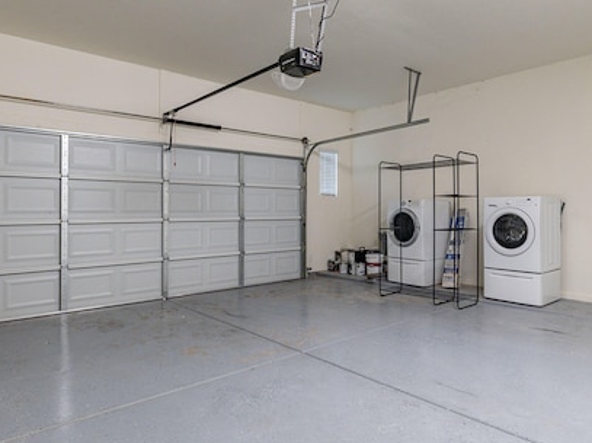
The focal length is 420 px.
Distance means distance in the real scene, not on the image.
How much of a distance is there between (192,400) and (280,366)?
743 millimetres

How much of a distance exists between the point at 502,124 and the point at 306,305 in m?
3.81

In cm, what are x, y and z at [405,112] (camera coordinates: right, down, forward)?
(195, -194, 716)

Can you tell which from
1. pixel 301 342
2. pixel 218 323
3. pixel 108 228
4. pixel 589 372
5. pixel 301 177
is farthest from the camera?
pixel 301 177

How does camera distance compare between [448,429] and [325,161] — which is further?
[325,161]

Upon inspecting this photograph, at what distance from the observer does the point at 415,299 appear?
5.50m

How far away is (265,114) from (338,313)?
3.64m

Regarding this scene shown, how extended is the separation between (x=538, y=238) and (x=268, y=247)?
3.93 metres

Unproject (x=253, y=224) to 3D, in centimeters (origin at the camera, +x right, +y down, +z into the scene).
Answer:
(-65, 3, 669)

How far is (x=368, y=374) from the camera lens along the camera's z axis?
3048 mm

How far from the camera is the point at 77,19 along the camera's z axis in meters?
4.25

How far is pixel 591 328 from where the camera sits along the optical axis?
3973 mm

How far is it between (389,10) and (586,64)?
294 cm

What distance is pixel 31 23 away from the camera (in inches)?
172

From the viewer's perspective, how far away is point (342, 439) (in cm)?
220

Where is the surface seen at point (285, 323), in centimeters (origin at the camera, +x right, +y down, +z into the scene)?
(-9, 107, 447)

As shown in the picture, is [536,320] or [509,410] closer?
[509,410]

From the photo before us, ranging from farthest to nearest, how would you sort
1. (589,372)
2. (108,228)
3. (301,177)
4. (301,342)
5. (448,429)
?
1. (301,177)
2. (108,228)
3. (301,342)
4. (589,372)
5. (448,429)

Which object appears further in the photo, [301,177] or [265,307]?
[301,177]

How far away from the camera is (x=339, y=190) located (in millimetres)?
7939

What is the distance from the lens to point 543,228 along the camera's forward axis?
479cm

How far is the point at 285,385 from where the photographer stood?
2.87m

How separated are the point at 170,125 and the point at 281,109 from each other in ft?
6.68
